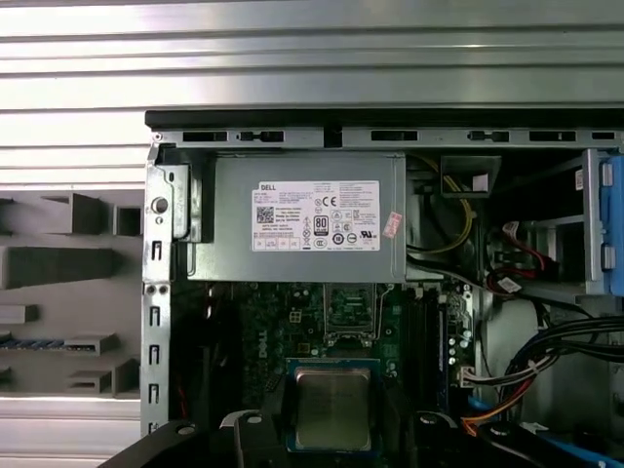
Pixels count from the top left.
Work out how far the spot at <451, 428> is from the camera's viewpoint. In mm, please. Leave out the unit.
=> 108
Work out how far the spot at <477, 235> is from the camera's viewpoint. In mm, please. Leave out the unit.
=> 379
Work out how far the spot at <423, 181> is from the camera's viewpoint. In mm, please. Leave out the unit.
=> 384
